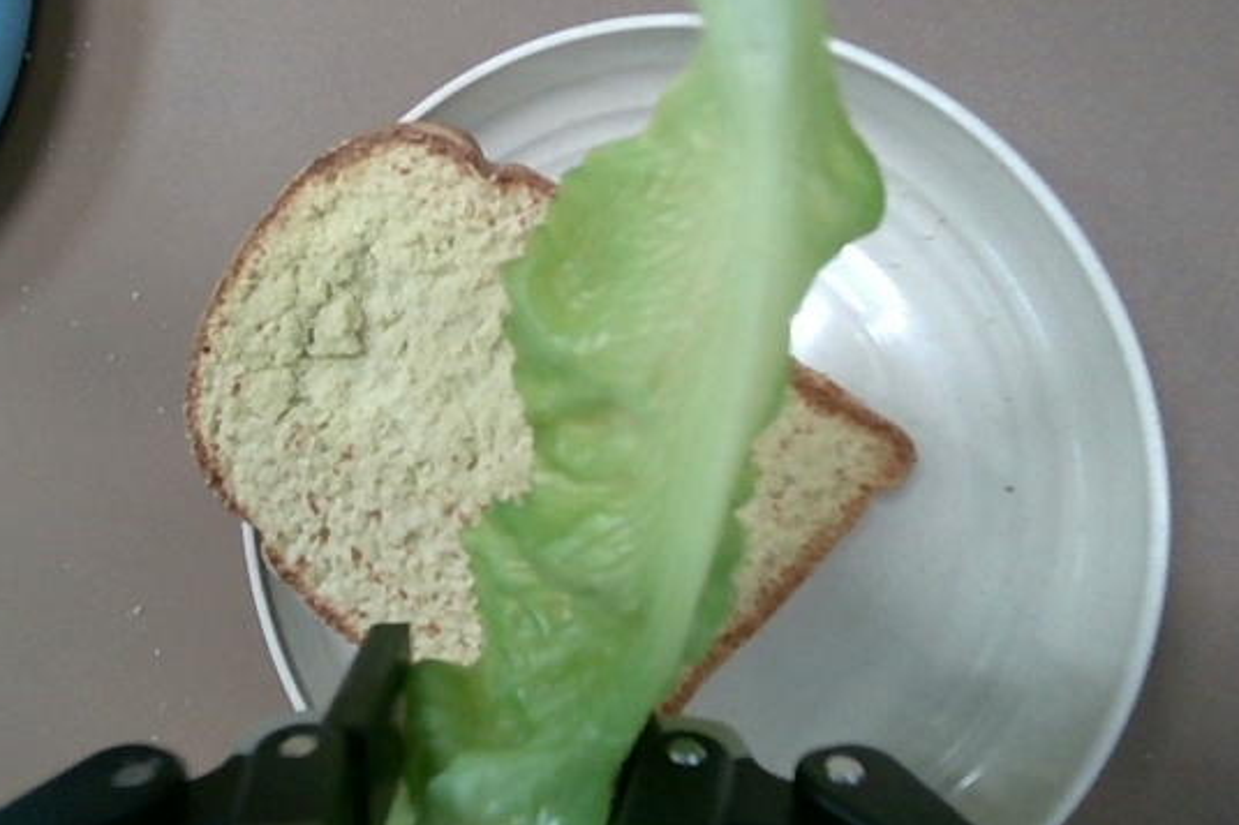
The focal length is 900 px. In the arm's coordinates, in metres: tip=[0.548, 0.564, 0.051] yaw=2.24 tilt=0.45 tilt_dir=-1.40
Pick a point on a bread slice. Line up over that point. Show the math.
Bread slice: at (373, 398)
Spot straight below the gripper: (604, 623)
Offset right in the picture: about -0.041 m
Offset up in the picture: about 0.054 m
Picture right, in the arm's axes = (cos(yaw), sin(yaw)) = (cos(2.24), sin(2.24)) = (-0.620, 0.784)
Picture up, in the arm's axes = (-sin(yaw), cos(yaw)) = (-0.784, -0.620)
Move = offset right * picture right + offset up * picture up = -0.041 * (-0.620, 0.784) + 0.054 * (-0.784, -0.620) = (-0.017, -0.066) m
New position = tip + move = (0.548, 0.564) + (-0.017, -0.066) = (0.531, 0.498) m
Distance to move = sqrt((-0.017)^2 + (-0.066)^2) = 0.068 m
Lined up already (within 0.02 m)? 0.068 >= 0.02, so no
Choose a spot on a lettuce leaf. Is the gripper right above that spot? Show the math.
Lettuce leaf: at (659, 467)
Spot straight below the gripper: (604, 623)
Offset right in the picture: about 0.044 m
Offset up in the picture: about 0.041 m
Picture right, in the arm's axes = (cos(yaw), sin(yaw)) = (cos(2.24), sin(2.24)) = (-0.620, 0.784)
Picture up, in the arm's axes = (-sin(yaw), cos(yaw)) = (-0.784, -0.620)
Move = offset right * picture right + offset up * picture up = 0.044 * (-0.620, 0.784) + 0.041 * (-0.784, -0.620) = (-0.059, 0.009) m
New position = tip + move = (0.548, 0.564) + (-0.059, 0.009) = (0.489, 0.573) m
Distance to move = sqrt((-0.059)^2 + 0.009^2) = 0.060 m
Lined up (within 0.02 m)? 0.060 >= 0.02, so no
